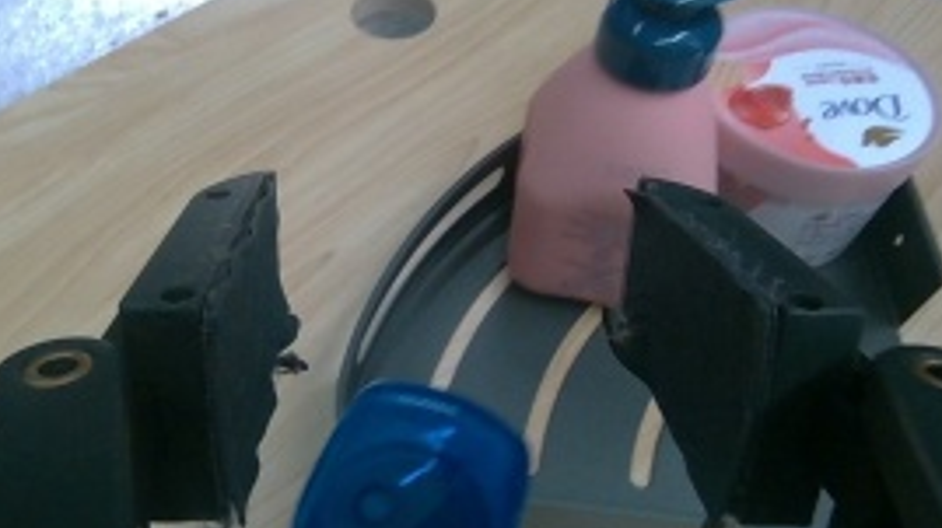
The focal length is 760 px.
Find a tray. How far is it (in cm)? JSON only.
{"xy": [590, 480], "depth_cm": 27.6}
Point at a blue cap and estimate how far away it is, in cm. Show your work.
Pixel: (407, 508)
Endpoints: (299, 505), (523, 505)
Size in pixels = 523 - 299 = 224 px
True size ≈ 3.3 cm
Distance from the camera = focal length * true size / size in pixels = 760 * 3.3 / 224 = 11.2 cm
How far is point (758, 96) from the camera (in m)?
0.30
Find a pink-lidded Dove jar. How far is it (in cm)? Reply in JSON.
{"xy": [828, 113], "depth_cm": 29.3}
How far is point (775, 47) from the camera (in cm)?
31.7
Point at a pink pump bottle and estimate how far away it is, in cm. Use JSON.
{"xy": [604, 173], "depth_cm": 26.1}
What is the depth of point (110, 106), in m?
0.40
